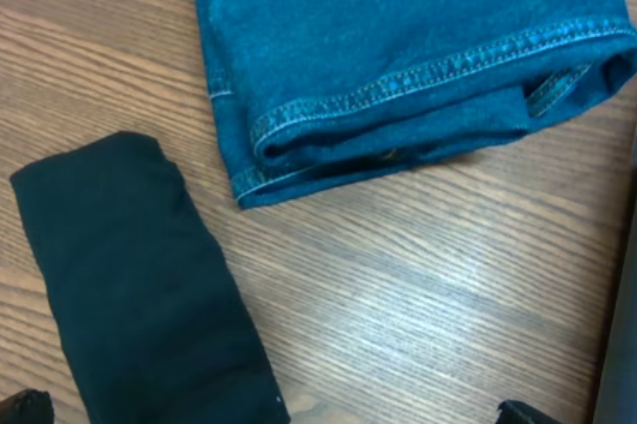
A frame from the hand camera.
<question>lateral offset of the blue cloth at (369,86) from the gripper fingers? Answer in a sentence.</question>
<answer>The side-to-side move that centers the gripper on the blue cloth at (369,86) is 47 millimetres right.</answer>
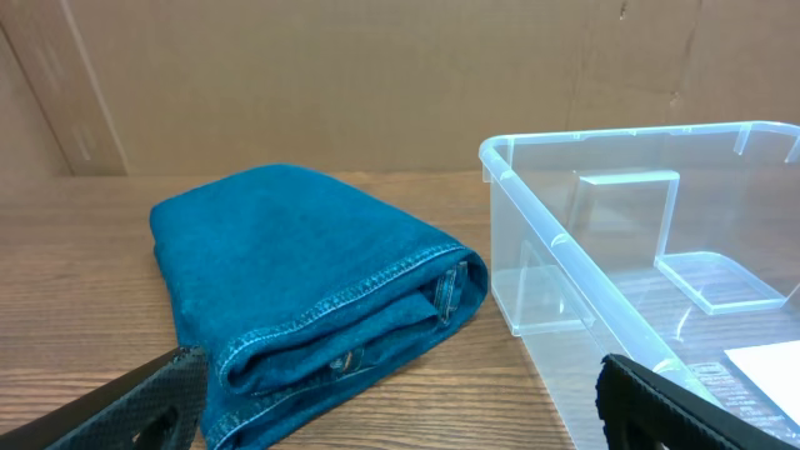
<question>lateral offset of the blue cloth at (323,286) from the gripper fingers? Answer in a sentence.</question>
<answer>The side-to-side move that centers the gripper on the blue cloth at (323,286) is 54 millimetres left.</answer>
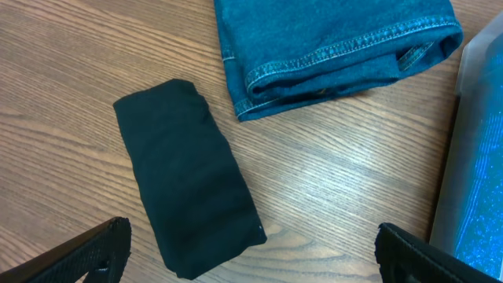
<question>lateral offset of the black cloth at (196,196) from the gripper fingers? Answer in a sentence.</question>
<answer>The side-to-side move that centers the gripper on the black cloth at (196,196) is 52 millimetres left.</answer>
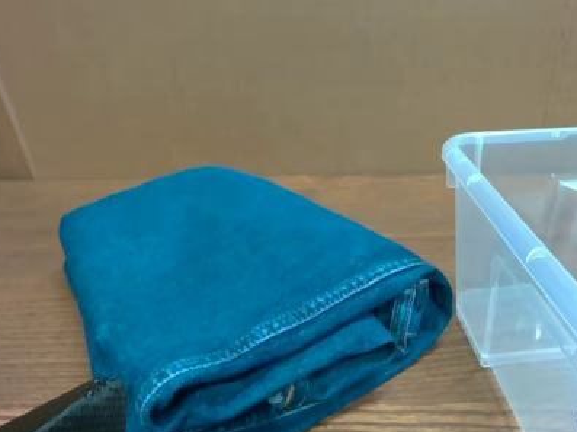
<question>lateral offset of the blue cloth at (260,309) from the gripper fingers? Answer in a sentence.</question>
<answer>The side-to-side move that centers the gripper on the blue cloth at (260,309) is 54 millimetres left.</answer>
